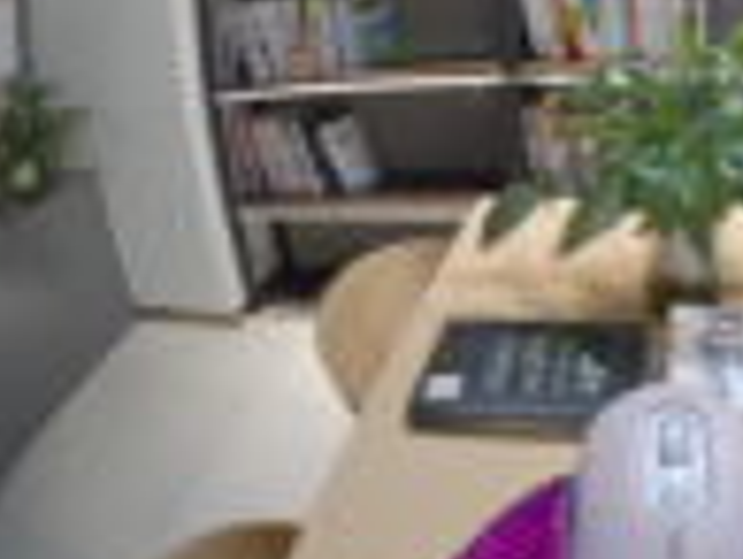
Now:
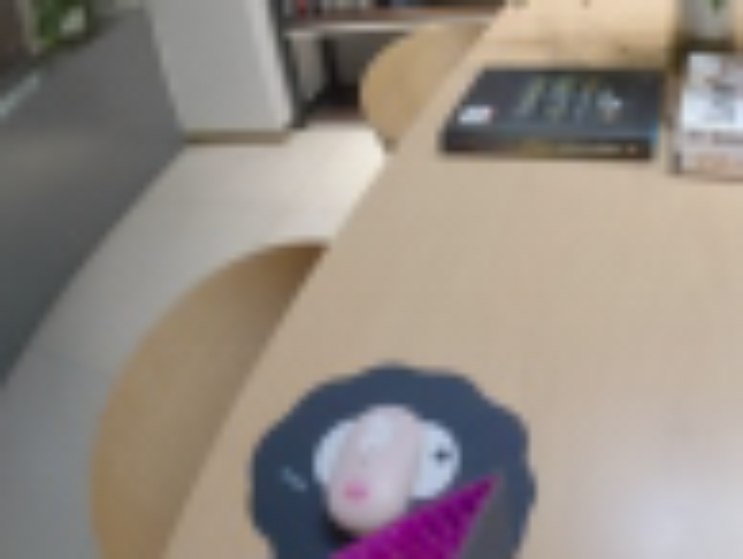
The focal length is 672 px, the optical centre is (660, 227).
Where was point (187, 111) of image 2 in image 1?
[140, 285]
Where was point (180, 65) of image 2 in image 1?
[131, 235]
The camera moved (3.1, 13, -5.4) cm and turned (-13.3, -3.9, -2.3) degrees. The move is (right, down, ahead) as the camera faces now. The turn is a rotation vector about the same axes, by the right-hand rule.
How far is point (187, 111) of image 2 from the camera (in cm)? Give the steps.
Match in image 1: (140, 285)
Lens distortion: too large to triangulate
Estimated depth ≈ 227.0 cm
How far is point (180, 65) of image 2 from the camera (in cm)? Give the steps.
Match in image 1: (131, 235)
Lens distortion: too large to triangulate
Estimated depth ≈ 213.0 cm
